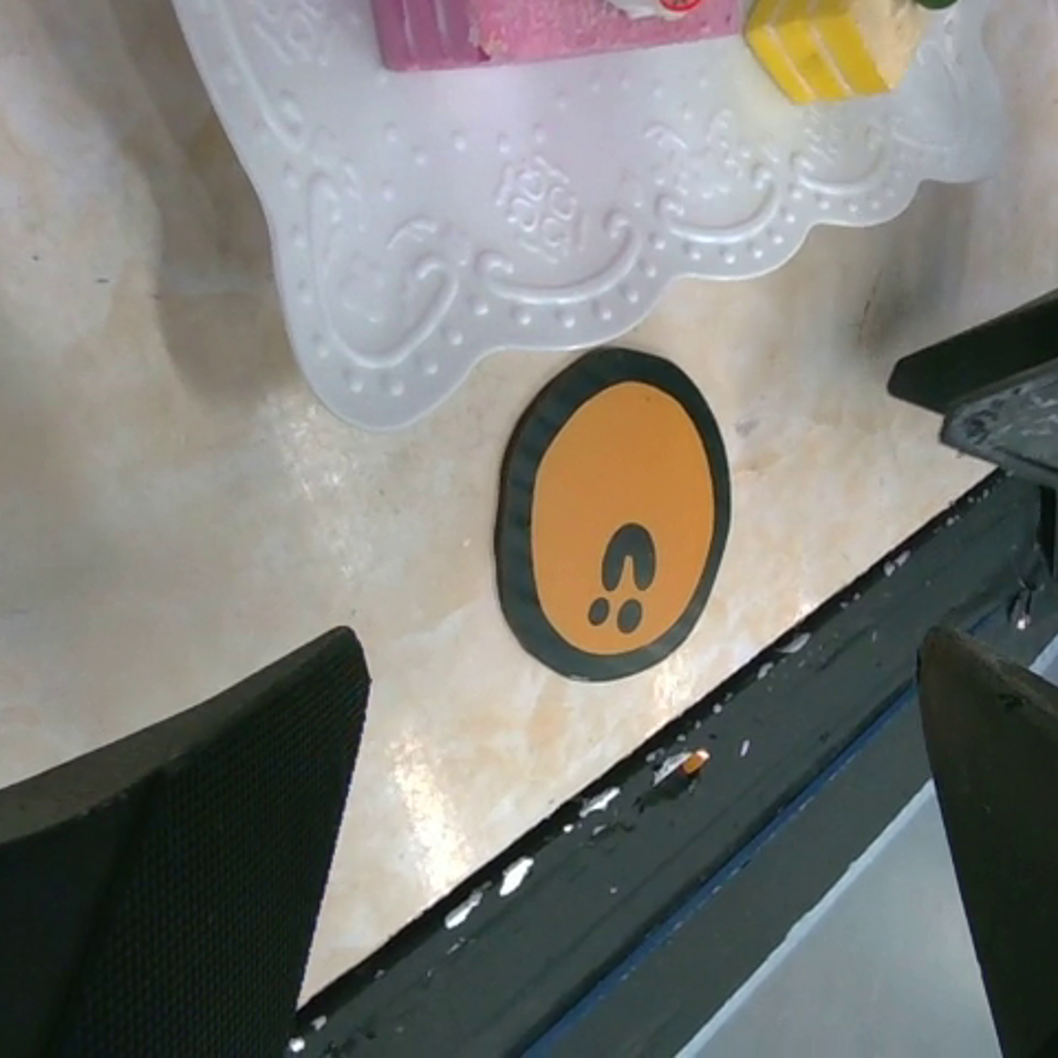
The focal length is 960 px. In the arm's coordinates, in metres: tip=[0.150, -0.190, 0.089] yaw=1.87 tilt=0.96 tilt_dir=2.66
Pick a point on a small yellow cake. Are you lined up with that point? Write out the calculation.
Small yellow cake: pixel (836, 45)
Where the gripper would land if lowered vertically: (382, 555)
Error right in the picture ≈ 0.110 m
Error up in the picture ≈ 0.113 m
Picture right, in the arm's axes = (cos(yaw), sin(yaw)) = (cos(1.87), sin(1.87)) = (-0.295, 0.956)
Picture up, in the arm's axes = (-sin(yaw), cos(yaw)) = (-0.956, -0.295)
Move = error right × picture right + error up × picture up = 0.110 × (-0.295, 0.956) + 0.113 × (-0.956, -0.295) = (-0.140, 0.072) m
Target = tip + move = (0.150, -0.190) + (-0.140, 0.072) = (0.010, -0.118) m
Length of the move = √((-0.140)² + 0.072²) = 0.157 m
Lined up (within 0.02 m)? 0.157 ≥ 0.02, so no
